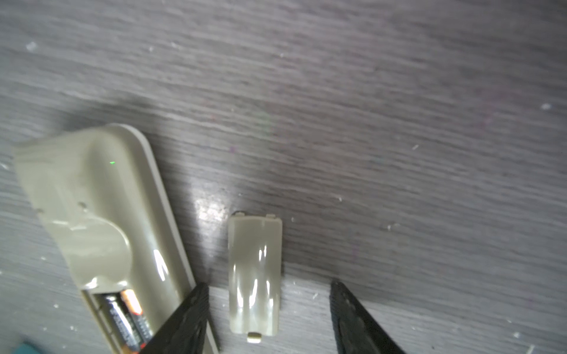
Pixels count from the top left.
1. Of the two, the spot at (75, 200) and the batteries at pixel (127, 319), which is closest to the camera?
The spot at (75, 200)
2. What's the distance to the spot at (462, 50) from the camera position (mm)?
Approx. 62 mm
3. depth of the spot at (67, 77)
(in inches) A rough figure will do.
Approx. 3 in
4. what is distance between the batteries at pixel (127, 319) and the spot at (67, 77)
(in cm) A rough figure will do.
Approx. 10 cm
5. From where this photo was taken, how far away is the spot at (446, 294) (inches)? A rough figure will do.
Approx. 4 in
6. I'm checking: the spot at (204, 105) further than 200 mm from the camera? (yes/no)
No
